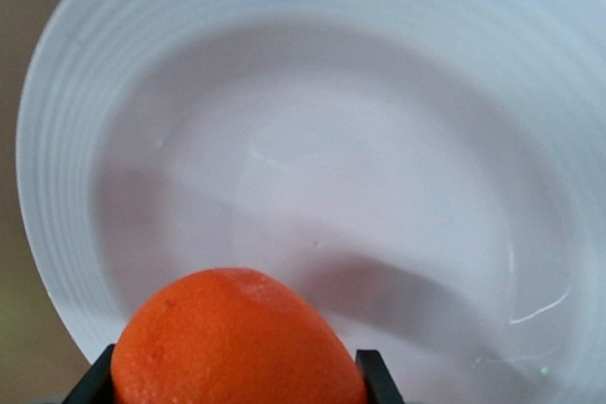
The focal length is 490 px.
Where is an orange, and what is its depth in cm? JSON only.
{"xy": [241, 399], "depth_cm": 11.3}
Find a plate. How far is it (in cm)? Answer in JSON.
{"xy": [379, 101], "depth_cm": 13.7}
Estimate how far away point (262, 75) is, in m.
0.15
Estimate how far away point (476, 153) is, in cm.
13.2
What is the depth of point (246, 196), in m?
0.17
